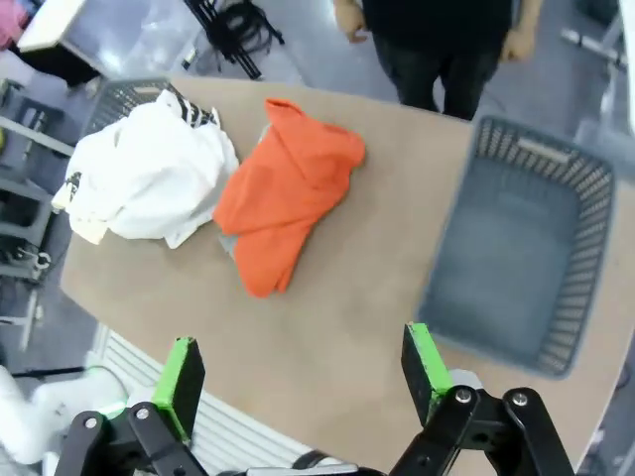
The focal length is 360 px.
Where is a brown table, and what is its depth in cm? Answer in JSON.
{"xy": [377, 327], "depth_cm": 54.6}
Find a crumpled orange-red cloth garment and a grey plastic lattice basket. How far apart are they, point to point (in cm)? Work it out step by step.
Crumpled orange-red cloth garment: at (287, 187), depth: about 53.7 cm
Grey plastic lattice basket: at (516, 248), depth: about 50.3 cm
Gap across the image: about 36.6 cm
Depth gap = 53.7 - 50.3 = 3.4 cm
Total distance = sqrt(gap across the image^2 + depth gap^2) = sqrt(36.6^2 + 3.4^2) = 36.8 cm
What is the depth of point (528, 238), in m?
0.500
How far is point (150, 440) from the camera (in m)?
0.078
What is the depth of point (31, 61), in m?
1.685
